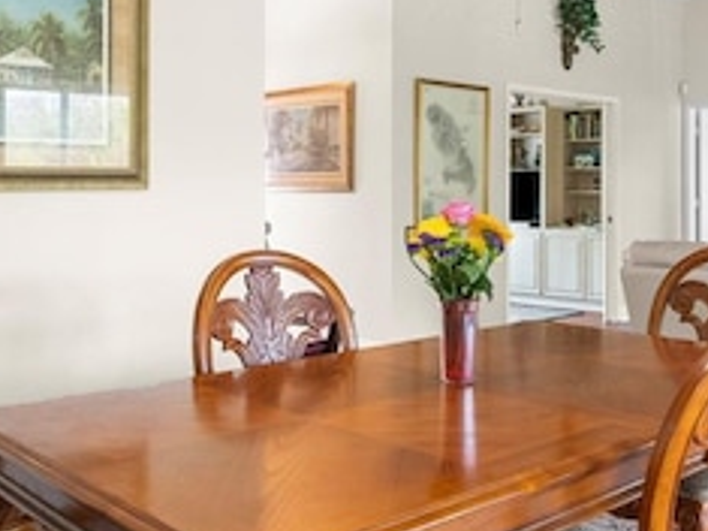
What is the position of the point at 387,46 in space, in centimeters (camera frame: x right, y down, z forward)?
(23, -140, 583)

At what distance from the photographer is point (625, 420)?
1616 millimetres

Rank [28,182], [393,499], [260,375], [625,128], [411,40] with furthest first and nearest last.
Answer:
[625,128] > [411,40] > [28,182] > [260,375] > [393,499]

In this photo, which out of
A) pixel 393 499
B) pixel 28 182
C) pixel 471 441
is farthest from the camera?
pixel 28 182

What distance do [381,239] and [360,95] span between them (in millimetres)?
965

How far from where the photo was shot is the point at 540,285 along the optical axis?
869 cm

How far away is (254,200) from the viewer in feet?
11.4

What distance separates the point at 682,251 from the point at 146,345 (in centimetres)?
227

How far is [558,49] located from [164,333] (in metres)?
4.54

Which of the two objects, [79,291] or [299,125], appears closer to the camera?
[79,291]

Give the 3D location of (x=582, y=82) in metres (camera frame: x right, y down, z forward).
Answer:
(1.81, -1.44, 7.01)

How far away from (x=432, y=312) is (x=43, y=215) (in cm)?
341

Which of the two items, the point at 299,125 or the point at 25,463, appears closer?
the point at 25,463

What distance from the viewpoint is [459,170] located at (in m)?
6.21

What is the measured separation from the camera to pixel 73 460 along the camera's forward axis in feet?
4.93

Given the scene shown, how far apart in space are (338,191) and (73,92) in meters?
3.36

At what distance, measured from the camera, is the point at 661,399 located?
175cm

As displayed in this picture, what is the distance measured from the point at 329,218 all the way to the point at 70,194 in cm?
342

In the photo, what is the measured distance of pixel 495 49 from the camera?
641 cm

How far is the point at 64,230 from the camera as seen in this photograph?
10.0 ft

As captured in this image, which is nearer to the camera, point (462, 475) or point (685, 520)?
point (462, 475)

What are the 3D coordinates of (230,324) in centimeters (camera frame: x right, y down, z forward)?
(-28, 13, 231)

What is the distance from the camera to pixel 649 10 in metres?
7.50
